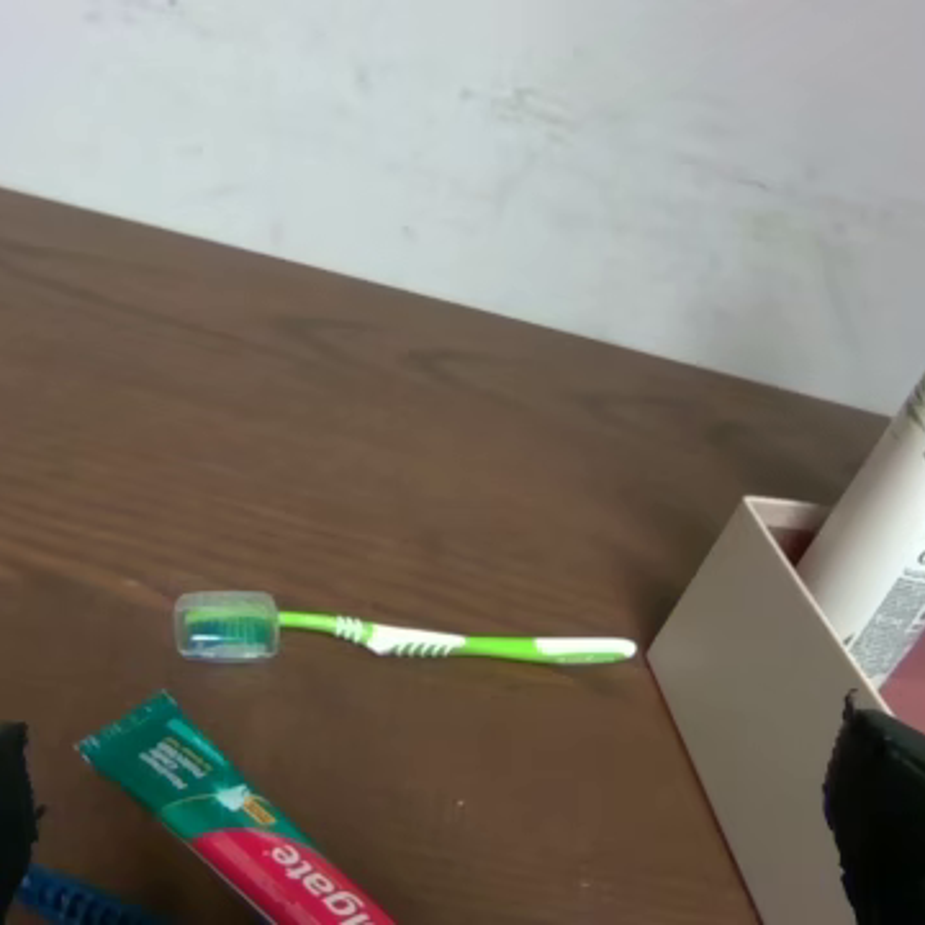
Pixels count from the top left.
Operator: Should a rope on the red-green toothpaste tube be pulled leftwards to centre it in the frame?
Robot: no
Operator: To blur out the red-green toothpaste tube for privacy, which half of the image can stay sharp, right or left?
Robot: right
